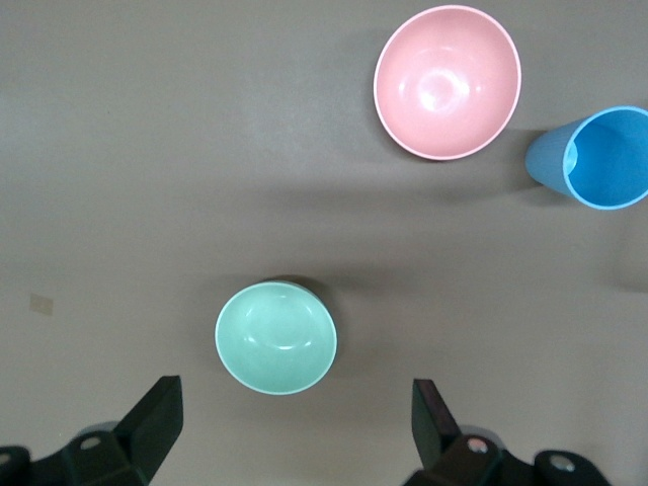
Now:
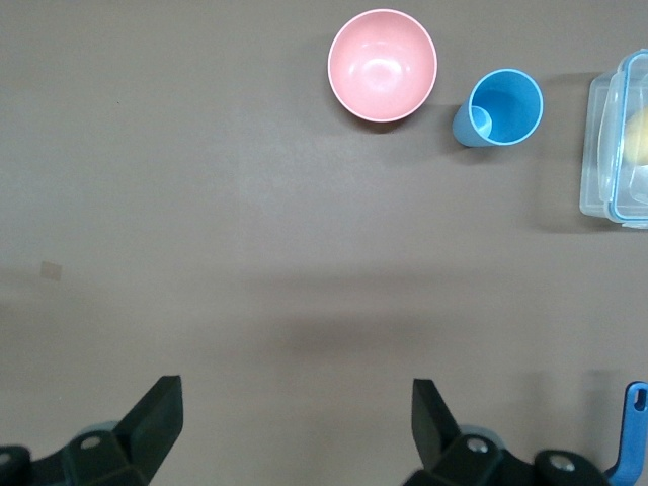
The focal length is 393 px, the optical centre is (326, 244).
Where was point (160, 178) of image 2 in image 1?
[161, 206]
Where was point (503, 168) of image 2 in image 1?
[584, 213]
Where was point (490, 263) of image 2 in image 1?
[552, 324]
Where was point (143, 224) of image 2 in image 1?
[142, 257]
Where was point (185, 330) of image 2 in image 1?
[193, 375]
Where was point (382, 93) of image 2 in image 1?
[440, 114]
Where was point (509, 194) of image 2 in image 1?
[587, 245]
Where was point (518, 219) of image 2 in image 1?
[594, 274]
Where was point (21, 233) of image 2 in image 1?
[4, 260]
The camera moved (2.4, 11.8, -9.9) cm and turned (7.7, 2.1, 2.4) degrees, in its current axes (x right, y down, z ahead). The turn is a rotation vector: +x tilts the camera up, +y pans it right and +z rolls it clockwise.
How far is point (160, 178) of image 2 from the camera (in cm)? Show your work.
Same point in image 1: (161, 206)
Lens distortion: small
Without the rotation = (161, 206) rotated by (-7.7, -2.1, -2.4) degrees = (144, 266)
Disparity in y = 266 - 178 = 88 px
Pixels from centre = 266 - 244 = 22 px
Depth = (focal length * move down - pixels from centre * move ahead) / disparity = (393 * 11.8 - 22 * (-9.9)) / 88 = (4637.4 - (-217.8)) / 88 = 4855.2 / 88 = 55.2 cm
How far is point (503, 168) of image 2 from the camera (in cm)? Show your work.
Same point in image 1: (584, 213)
Lens distortion: small
Without the rotation = (584, 213) rotated by (-7.7, -2.1, -2.4) degrees = (563, 256)
Disparity in y = 256 - 168 = 88 px
Pixels from centre = 256 - 244 = 12 px
Depth = (focal length * move down - pixels from centre * move ahead) / disparity = (393 * 11.8 - 12 * (-9.9)) / 88 = (4637.4 - (-118.8)) / 88 = 4756.2 / 88 = 54.0 cm
